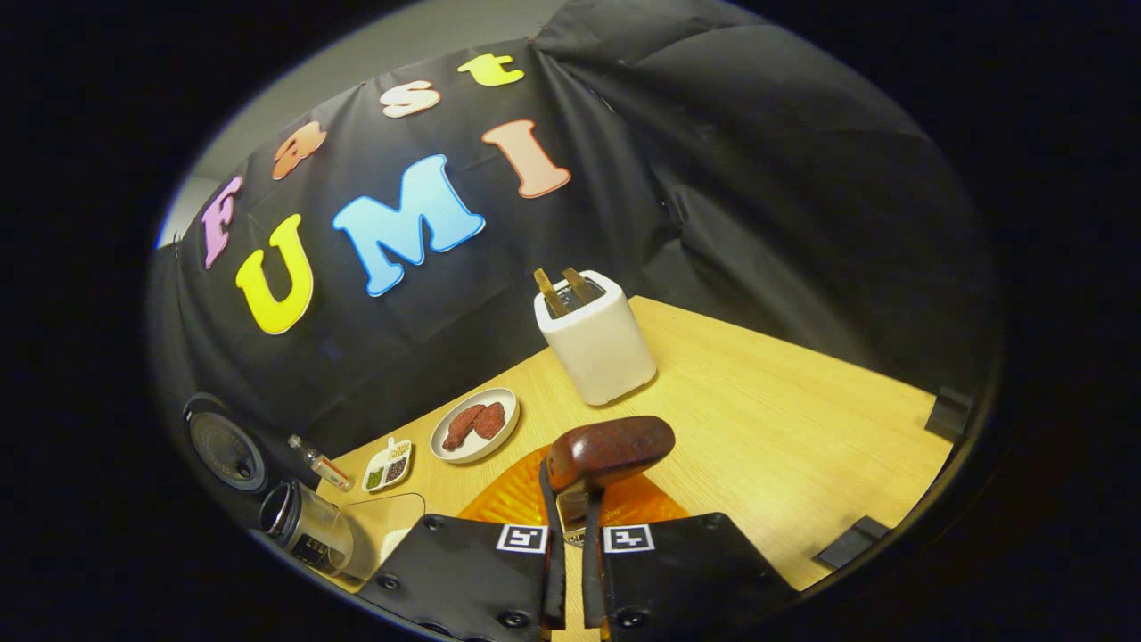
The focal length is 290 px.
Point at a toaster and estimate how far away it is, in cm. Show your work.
Pixel: (595, 349)
Endpoints: (555, 352), (633, 313)
Span in the image = sqrt((633 - 555)^2 + (352 - 313)^2) = 87 px
Physical span ≈ 11.3 cm
Depth = focal length * physical span / span in the image = 290 * 11.3 / 87 = 37.7 cm
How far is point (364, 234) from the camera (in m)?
0.578
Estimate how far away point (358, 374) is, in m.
0.628
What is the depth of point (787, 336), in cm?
56.6
